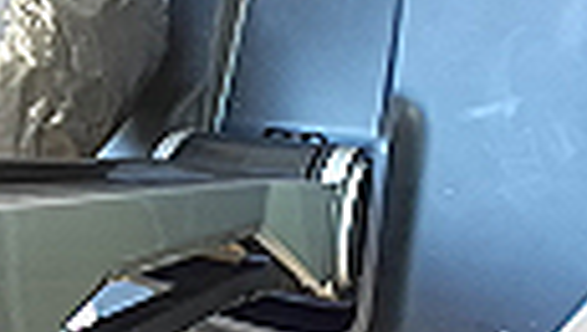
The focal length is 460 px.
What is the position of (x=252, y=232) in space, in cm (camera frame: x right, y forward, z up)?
(-2.1, 24.1, -3.5)

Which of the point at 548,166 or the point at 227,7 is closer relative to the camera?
the point at 548,166

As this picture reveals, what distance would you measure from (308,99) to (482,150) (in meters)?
0.181

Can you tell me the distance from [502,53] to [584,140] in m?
0.094

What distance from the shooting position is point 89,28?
332mm

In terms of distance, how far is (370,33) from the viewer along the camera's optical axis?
1.457ft

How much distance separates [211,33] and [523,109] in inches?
12.47

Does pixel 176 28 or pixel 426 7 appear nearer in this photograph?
pixel 426 7

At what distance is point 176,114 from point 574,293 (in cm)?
40.8

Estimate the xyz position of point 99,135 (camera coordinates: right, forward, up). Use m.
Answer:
(-0.155, 0.373, 0.025)

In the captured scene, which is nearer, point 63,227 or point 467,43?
point 63,227

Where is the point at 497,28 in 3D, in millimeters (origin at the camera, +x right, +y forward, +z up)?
(172, 383, 117)

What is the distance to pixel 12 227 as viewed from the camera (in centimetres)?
12.1

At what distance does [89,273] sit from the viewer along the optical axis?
0.143 meters

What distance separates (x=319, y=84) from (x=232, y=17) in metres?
0.124

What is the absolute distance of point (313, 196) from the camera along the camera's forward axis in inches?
11.74

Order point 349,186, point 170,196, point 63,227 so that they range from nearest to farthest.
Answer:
point 63,227, point 170,196, point 349,186

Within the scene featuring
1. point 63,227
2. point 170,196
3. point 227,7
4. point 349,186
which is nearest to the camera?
point 63,227

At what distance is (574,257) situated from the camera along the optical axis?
0.347m

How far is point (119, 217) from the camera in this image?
0.495 ft

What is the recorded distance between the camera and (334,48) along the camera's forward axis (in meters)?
0.462

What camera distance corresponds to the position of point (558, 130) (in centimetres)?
36.0

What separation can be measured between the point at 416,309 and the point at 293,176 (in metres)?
0.153
